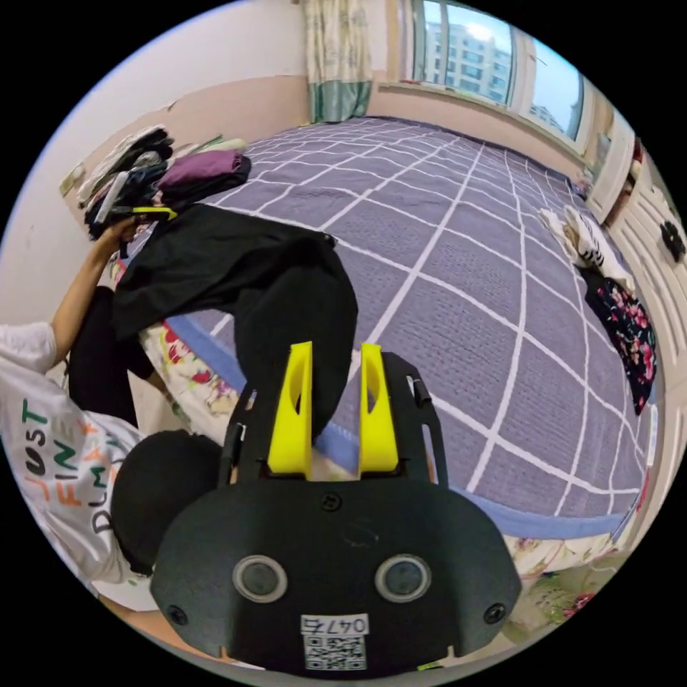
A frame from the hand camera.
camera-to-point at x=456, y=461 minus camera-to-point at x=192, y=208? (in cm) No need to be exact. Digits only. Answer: -19
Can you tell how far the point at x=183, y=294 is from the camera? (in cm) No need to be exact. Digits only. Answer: 26
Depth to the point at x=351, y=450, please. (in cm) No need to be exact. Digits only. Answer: 18
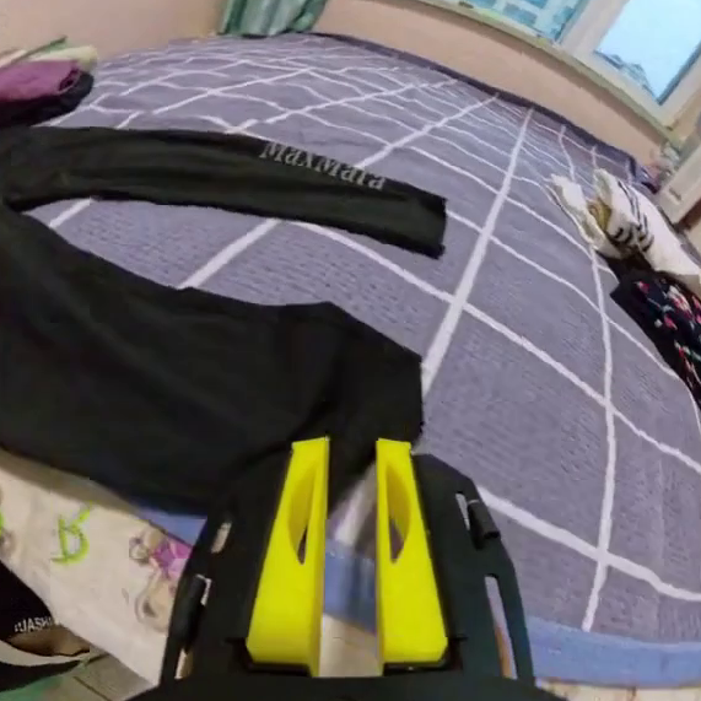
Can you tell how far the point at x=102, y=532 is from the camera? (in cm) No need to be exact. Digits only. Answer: 13
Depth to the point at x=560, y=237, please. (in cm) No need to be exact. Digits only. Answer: 47
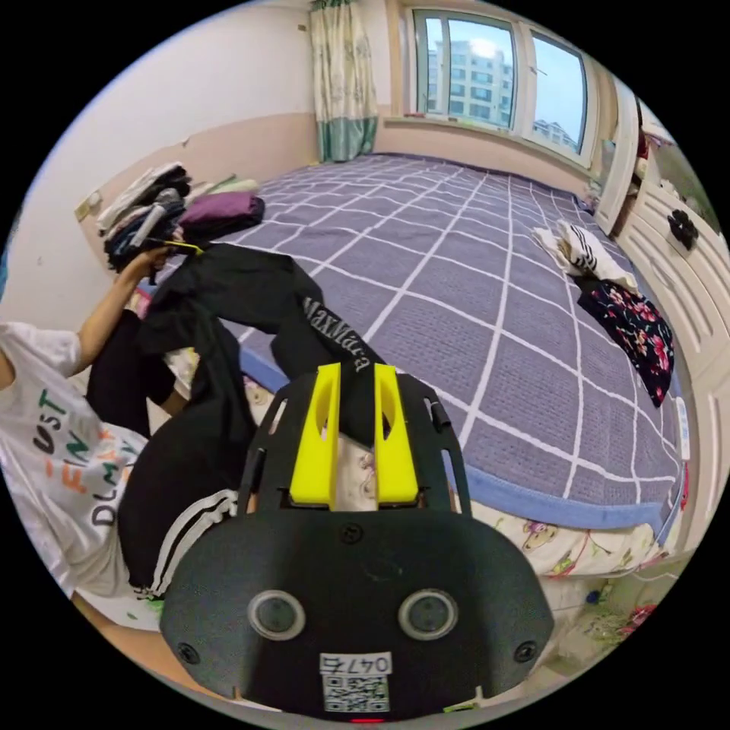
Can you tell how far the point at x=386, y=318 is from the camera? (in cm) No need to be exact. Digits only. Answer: 33
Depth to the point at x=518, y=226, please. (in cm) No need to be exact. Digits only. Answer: 52
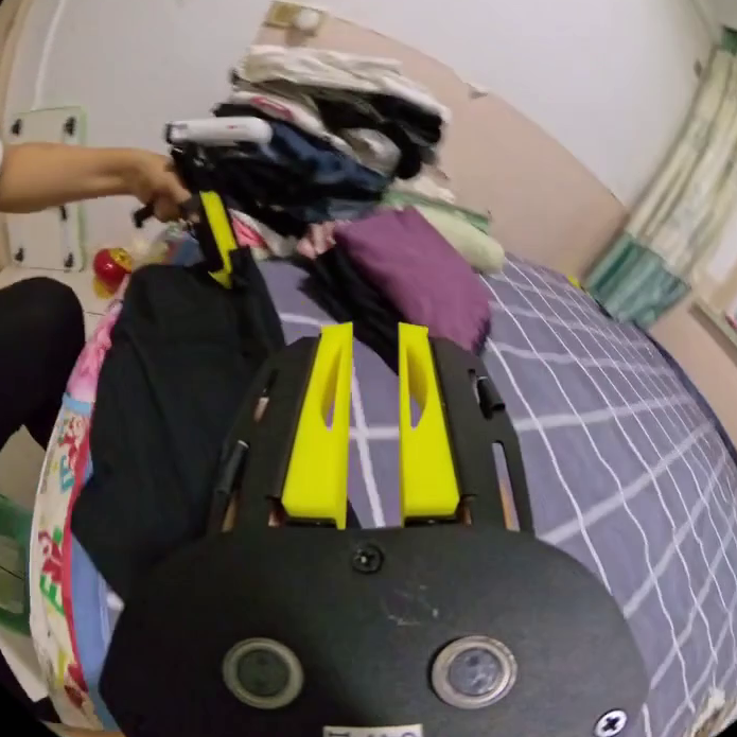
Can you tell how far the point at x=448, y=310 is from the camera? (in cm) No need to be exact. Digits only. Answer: 42
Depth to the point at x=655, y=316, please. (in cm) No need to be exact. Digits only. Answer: 110
